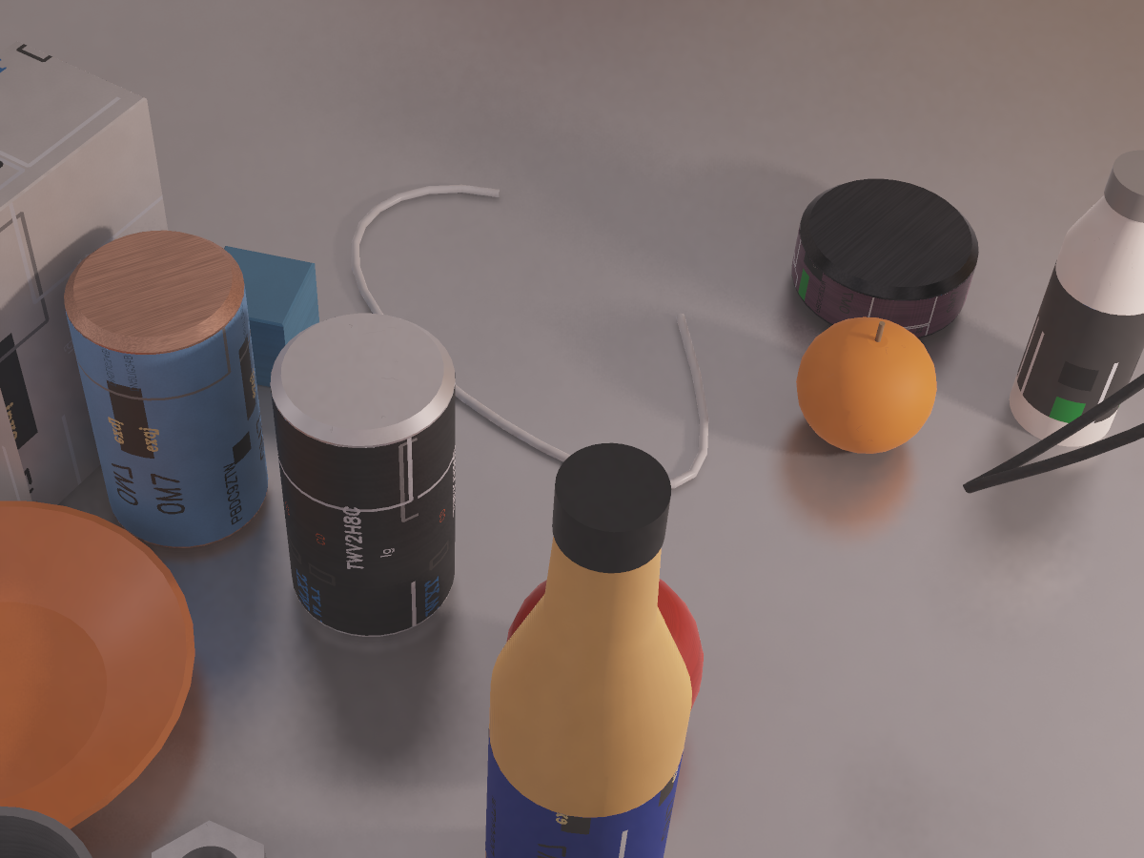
the can at pixel (170, 385) camera distance = 0.637 m
estimated 3D distance, the can at pixel (170, 385) to the spot at (492, 830) = 0.208 m
the spot at (631, 230) vs the spot at (669, 593) farther = the spot at (631, 230)
the spot at (492, 830) vs the spot at (479, 235) farther = the spot at (479, 235)
the spot at (37, 734) camera range = 0.645 m
the spot at (1133, 204) camera distance = 0.685 m
distance between the spot at (1133, 204) and the spot at (479, 235) = 0.316 m
